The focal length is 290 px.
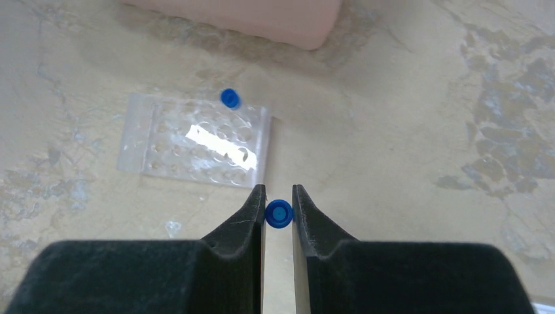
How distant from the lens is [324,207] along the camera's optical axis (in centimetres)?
27.9

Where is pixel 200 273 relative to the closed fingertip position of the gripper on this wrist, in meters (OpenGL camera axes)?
(-0.009, 0.000, 0.112)

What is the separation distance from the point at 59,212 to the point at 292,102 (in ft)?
0.886

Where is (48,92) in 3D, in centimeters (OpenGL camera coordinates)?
(-25.9, 7.7, -31.0)

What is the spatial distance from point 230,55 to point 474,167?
270 millimetres

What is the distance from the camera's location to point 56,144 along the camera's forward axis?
0.304 m

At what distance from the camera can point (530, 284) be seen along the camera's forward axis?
25.9 centimetres

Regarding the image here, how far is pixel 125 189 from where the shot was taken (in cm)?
29.4

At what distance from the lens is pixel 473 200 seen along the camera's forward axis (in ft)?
0.885

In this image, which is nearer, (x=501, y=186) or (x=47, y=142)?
(x=501, y=186)

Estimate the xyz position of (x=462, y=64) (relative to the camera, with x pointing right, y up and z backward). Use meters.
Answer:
(0.181, 0.098, -0.283)

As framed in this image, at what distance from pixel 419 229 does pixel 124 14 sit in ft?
1.266

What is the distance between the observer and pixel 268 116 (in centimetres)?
29.1

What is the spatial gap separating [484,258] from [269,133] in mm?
262

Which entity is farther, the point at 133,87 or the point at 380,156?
the point at 133,87

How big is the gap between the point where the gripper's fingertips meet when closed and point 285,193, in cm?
13.4

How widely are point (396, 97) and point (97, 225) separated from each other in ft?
1.093

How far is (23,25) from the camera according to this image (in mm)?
320

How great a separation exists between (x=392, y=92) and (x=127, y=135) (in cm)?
27.8

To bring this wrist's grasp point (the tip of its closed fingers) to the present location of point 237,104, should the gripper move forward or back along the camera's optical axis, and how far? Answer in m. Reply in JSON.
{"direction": "forward", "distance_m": 0.063}

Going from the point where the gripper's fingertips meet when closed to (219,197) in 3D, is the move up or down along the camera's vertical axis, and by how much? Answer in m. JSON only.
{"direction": "down", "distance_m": 0.021}

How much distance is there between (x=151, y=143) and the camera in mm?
296

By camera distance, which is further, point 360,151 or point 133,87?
point 133,87

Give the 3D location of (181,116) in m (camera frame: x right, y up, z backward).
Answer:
(-0.106, 0.048, -0.297)

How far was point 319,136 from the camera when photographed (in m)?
0.285
